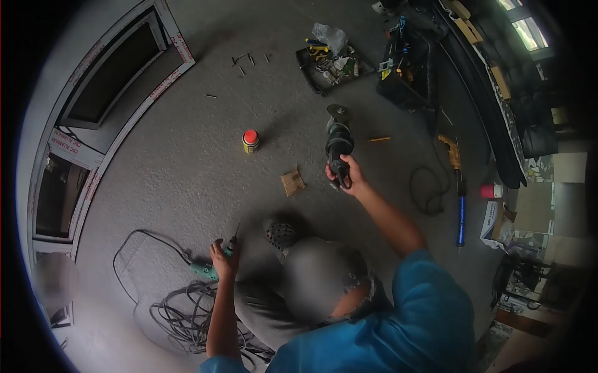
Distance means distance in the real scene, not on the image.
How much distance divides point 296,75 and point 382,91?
413 mm

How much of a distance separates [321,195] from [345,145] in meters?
0.250

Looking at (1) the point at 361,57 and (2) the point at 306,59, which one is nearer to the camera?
(2) the point at 306,59

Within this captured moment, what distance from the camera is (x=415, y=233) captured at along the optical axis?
0.378m

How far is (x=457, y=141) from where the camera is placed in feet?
3.240

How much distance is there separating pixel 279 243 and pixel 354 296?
42.3 cm

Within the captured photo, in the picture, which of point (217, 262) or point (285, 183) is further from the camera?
point (285, 183)

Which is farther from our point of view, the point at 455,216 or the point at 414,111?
the point at 455,216

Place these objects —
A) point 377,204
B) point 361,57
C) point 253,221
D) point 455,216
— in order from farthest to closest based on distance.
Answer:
1. point 455,216
2. point 361,57
3. point 253,221
4. point 377,204

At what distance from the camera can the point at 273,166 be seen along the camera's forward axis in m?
0.683

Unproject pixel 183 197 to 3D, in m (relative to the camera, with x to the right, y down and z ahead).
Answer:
(-0.459, 0.025, 0.590)

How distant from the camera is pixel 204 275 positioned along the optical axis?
58.1 cm

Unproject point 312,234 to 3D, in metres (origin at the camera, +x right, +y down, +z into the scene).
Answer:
(0.015, 0.171, 0.735)

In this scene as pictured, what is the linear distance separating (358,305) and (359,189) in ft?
1.073

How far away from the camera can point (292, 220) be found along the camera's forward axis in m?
0.704

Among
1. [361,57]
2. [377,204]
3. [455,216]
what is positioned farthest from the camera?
[455,216]

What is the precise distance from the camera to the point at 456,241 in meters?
1.029

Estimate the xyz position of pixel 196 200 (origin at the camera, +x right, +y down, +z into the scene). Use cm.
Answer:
(-41.0, 3.7, 60.9)

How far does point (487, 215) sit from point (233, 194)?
6.736 feet

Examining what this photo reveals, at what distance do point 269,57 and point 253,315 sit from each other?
98.4 centimetres

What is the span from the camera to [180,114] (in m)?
0.574

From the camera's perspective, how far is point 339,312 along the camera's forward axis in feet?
0.814

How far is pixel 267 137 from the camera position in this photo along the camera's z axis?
0.677 meters
